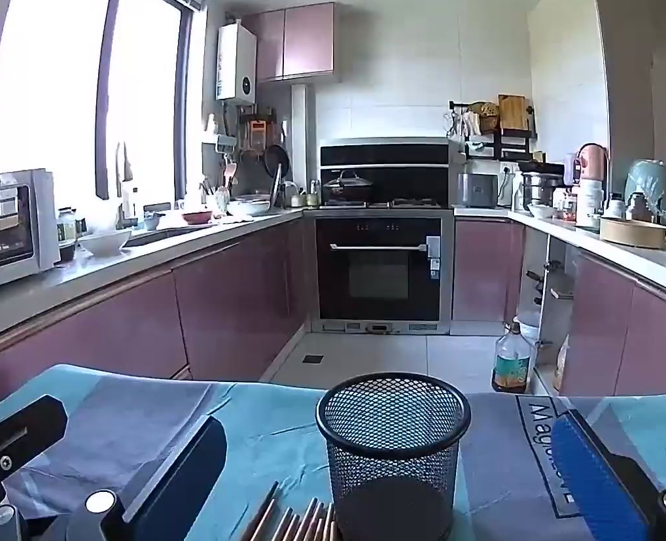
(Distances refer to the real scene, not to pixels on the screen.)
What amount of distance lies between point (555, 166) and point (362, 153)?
1302 millimetres

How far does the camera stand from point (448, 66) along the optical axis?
8.182 feet

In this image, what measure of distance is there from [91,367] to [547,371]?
168.5 centimetres

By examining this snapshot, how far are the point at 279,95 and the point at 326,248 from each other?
4.151ft

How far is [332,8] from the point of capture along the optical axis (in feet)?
7.674

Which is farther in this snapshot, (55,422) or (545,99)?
(545,99)

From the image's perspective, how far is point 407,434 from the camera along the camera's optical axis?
0.229 m

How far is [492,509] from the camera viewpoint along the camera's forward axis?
8.92 inches

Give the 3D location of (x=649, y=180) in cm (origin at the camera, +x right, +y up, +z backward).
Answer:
(117.8, 38.1, -115.0)

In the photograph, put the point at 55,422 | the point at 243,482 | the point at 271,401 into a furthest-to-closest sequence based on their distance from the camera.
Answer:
the point at 271,401 > the point at 243,482 > the point at 55,422

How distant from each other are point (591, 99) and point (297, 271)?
6.195ft

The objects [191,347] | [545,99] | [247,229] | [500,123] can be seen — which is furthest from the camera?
[500,123]

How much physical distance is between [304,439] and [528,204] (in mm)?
1943

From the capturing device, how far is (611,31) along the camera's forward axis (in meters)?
1.231

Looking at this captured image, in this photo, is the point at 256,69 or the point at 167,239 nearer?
the point at 167,239

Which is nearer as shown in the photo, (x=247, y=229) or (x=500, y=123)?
(x=247, y=229)

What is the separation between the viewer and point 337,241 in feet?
7.820

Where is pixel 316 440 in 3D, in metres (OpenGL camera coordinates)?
(-0.017, -0.148, -0.329)

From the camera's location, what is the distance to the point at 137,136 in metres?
1.870

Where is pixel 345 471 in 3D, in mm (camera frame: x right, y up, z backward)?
(4, -106, -194)

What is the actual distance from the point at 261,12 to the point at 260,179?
1.262 metres

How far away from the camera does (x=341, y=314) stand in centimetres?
248.3

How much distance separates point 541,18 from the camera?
1991mm
